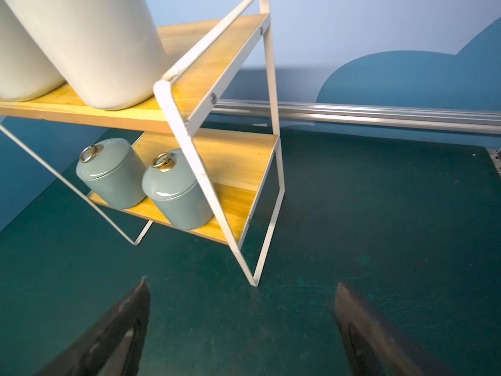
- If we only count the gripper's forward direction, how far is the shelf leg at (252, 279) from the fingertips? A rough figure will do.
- Roughly 19 cm.
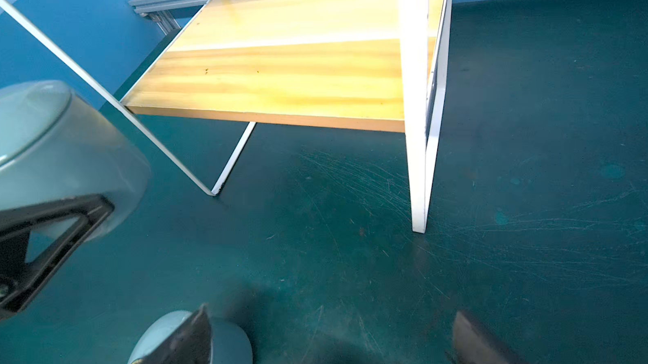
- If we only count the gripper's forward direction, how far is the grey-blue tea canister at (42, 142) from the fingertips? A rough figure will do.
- Roughly 8 cm.
